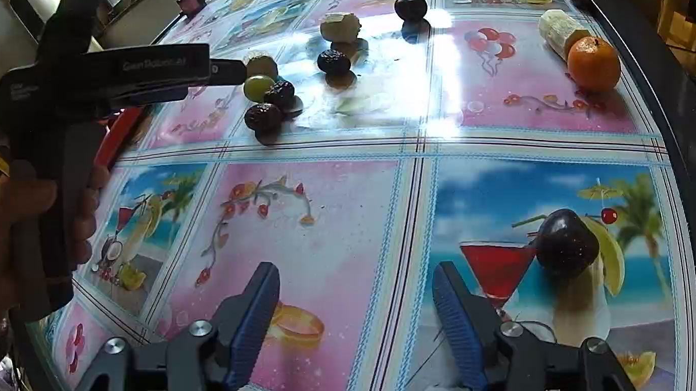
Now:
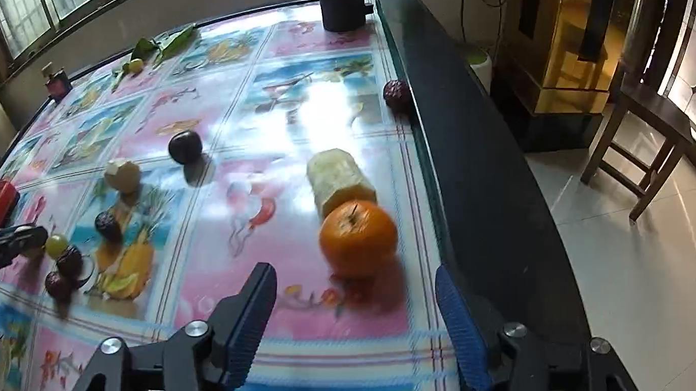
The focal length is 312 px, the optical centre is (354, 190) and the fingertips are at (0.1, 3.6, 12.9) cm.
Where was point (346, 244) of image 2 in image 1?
[595, 58]
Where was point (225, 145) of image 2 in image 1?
[444, 11]
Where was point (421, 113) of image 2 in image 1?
[600, 8]
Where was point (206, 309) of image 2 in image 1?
[477, 109]
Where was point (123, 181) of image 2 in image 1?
[346, 29]
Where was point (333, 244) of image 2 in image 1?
[584, 59]
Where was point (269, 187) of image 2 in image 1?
[502, 37]
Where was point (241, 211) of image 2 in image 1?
[484, 49]
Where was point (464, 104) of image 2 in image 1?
[628, 8]
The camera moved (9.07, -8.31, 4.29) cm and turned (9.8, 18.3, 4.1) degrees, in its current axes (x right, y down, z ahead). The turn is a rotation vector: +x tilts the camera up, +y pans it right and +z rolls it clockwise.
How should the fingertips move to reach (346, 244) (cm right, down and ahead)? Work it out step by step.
Same point in image 1: (595, 58)
Lens distortion: too large to triangulate
Depth by eye: about 13.4 cm
Right of the camera = (x - centre x) * depth / focal length = (346 - 354) * 13.4 / 312 = -0.3 cm
Down from the camera = (y - centre y) * depth / focal length = (244 - 190) * 13.4 / 312 = 2.3 cm
From the fingertips = (right, down, depth) - fingertips = (-0.3, 2.3, 13.4) - (0.1, 3.6, 12.9) = (-0.4, -1.3, 0.5) cm
Would the fingertips close on that exact spot? maybe
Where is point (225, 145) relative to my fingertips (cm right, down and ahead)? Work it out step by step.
Same point in image 1: (444, 11)
Lens distortion: too large to triangulate
Depth by eye: about 23.2 cm
Right of the camera: about -10.3 cm
Down from the camera: about -3.6 cm
From the fingertips = (right, down, depth) - fingertips = (-10.3, -3.6, 23.2) - (0.1, 3.6, 12.9) = (-10.4, -7.2, 10.3) cm
Would the fingertips close on that exact spot? no
